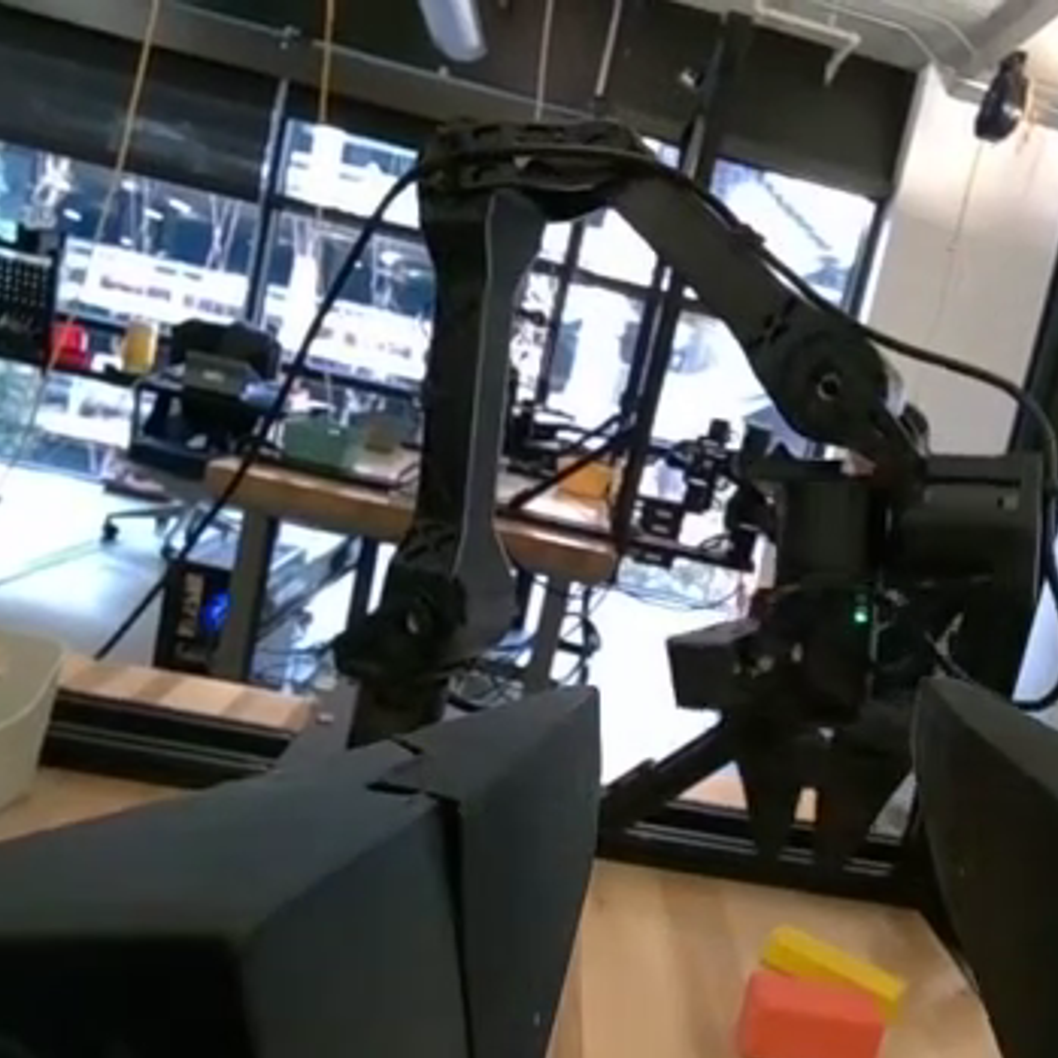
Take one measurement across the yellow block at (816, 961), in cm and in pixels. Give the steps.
True size ≈ 7.6 cm
Edges: (767, 941), (901, 998)
Size in pixels = √((901 - 767)² + (998 - 941)²) = 146 px
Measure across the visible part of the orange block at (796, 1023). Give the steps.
True size ≈ 6.8 cm
Edges: (741, 1012), (881, 1040)
Size in pixels = √((881 - 741)² + (1040 - 1012)²) = 143 px
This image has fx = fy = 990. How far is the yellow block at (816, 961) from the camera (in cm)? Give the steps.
Depth = focal length × true size / size in pixels = 990 × 7.6 / 146 = 51.5 cm
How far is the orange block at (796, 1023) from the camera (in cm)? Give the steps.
Depth = focal length × true size / size in pixels = 990 × 6.8 / 143 = 47.1 cm
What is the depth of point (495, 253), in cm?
54.7
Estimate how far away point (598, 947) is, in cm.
52.6
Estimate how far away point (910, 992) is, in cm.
55.3
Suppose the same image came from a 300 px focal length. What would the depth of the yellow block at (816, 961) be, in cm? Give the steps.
Depth = focal length × true size / size in pixels = 300 × 7.6 / 146 = 15.6 cm
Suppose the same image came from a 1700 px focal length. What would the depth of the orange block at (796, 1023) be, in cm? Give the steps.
Depth = focal length × true size / size in pixels = 1700 × 6.8 / 143 = 80.8 cm
